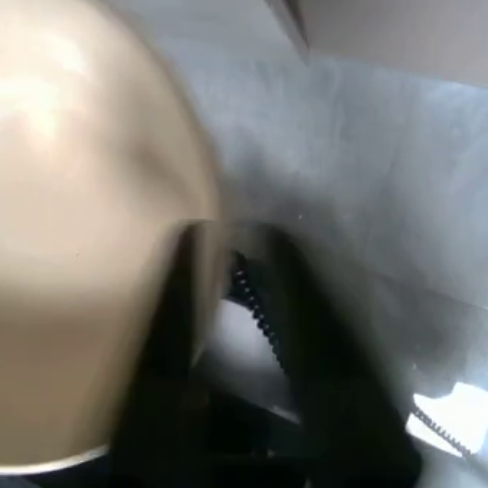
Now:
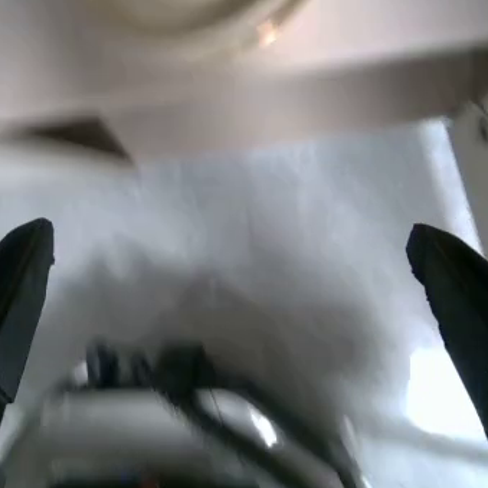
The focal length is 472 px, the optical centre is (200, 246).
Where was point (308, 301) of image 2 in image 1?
[415, 274]
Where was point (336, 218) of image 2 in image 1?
out of view
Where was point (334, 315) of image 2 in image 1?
[436, 300]
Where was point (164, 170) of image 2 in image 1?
[322, 74]
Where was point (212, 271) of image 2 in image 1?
[325, 202]
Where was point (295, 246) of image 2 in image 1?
[429, 212]
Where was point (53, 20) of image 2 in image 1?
out of view
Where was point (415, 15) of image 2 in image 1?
out of view
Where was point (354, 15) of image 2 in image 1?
out of view
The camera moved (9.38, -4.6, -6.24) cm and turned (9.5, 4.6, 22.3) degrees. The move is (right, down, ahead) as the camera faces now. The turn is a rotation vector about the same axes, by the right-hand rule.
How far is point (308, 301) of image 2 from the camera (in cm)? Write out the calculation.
Same point in image 1: (415, 274)
Lens distortion: small
With the camera's turn undone = (415, 274) rotated by (-9.5, -4.6, -22.3) degrees = (383, 274)
Parallax in x = 383 - 308 = 75 px
Pixels from centre = 383 - 200 = 183 px
Depth = (focal length * move right - pixels from centre * move ahead) / parallax = (472 * 9.38 - 183 * (-6.24)) / 75 = (4427.36 - (-1141.92)) / 75 = 5569.28 / 75 = 74.3 cm
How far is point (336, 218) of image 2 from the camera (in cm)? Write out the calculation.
Same point in image 1: out of view, so can't triangulate
Depth: about 71.7 cm
